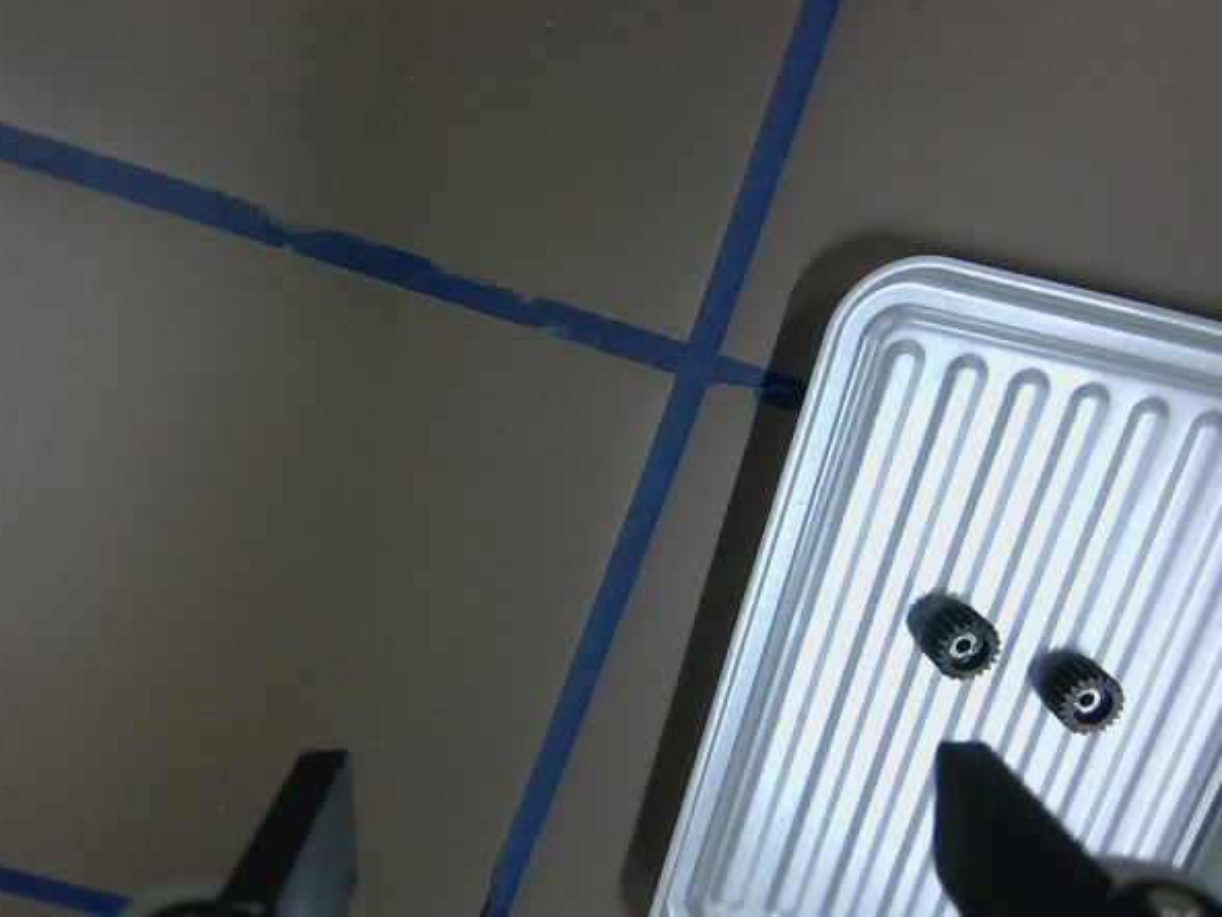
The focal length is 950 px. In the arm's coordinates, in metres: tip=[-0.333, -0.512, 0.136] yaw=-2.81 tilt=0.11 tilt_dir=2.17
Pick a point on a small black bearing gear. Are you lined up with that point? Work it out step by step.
Small black bearing gear: pixel (959, 639)
Spot straight below the gripper: (593, 522)
Offset right in the picture: about 0.115 m
Offset up in the picture: about -0.040 m
Picture right, in the arm's axes = (cos(yaw), sin(yaw)) = (cos(-2.81), sin(-2.81)) = (-0.946, -0.326)
Picture up, in the arm's axes = (-sin(yaw), cos(yaw)) = (0.326, -0.946)
Move = offset right * picture right + offset up * picture up = 0.115 * (-0.946, -0.326) + (-0.040) * (0.326, -0.946) = (-0.122, 0.000) m
New position = tip + move = (-0.333, -0.512) + (-0.122, 0.000) = (-0.455, -0.512) m
Length of the move = sqrt((-0.122)^2 + 0.000^2) = 0.122 m
Lined up (within 0.02 m)? 0.122 >= 0.02, so no
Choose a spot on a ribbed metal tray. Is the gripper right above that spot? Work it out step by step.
Ribbed metal tray: pixel (1008, 442)
Spot straight below the gripper: (593, 522)
Offset right in the picture: about 0.129 m
Offset up in the picture: about 0.023 m
Picture right, in the arm's axes = (cos(yaw), sin(yaw)) = (cos(-2.81), sin(-2.81)) = (-0.946, -0.326)
Picture up, in the arm's axes = (-sin(yaw), cos(yaw)) = (0.326, -0.946)
Move = offset right * picture right + offset up * picture up = 0.129 * (-0.946, -0.326) + 0.023 * (0.326, -0.946) = (-0.115, -0.064) m
New position = tip + move = (-0.333, -0.512) + (-0.115, -0.064) = (-0.448, -0.576) m
Length of the move = sqrt((-0.115)^2 + (-0.064)^2) = 0.132 m
Lined up (within 0.02 m)? 0.132 >= 0.02, so no
